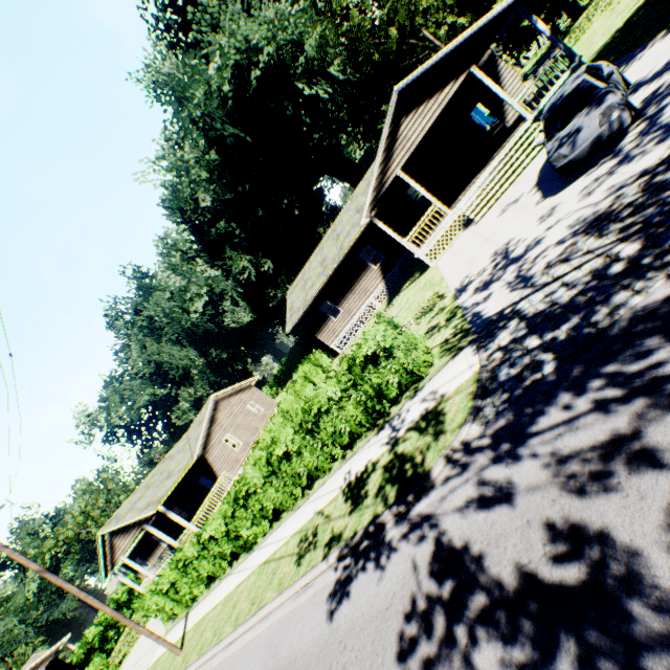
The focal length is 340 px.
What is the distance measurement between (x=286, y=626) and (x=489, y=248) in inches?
499

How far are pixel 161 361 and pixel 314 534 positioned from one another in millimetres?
62553

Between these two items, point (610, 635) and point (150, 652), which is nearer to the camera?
point (610, 635)

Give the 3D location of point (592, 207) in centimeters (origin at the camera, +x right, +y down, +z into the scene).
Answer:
(594, -294, 774)

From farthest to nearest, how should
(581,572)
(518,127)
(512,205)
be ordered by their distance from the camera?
1. (518,127)
2. (512,205)
3. (581,572)

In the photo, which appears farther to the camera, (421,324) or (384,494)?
(421,324)

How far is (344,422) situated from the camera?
10.8 metres

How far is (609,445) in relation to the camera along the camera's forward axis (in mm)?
3955

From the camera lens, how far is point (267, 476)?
12.5 m

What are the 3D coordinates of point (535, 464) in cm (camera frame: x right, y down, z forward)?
(280, 180, 467)

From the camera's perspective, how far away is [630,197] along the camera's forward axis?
6.67 metres

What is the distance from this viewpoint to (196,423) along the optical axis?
3045 centimetres

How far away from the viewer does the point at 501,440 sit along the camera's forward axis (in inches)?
217

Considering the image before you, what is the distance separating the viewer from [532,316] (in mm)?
6922

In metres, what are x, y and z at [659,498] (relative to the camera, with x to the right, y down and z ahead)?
(3.12, 1.58, 3.23)

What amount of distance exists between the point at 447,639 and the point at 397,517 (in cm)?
254

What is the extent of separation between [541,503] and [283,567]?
8.28 metres

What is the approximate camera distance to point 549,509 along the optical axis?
13.5 feet

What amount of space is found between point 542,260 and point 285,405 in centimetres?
1555

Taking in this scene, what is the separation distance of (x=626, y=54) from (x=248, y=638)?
2311cm

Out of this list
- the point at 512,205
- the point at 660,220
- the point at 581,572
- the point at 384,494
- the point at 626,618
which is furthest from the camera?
the point at 512,205

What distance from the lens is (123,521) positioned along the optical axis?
867 inches

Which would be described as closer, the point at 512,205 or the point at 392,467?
the point at 392,467
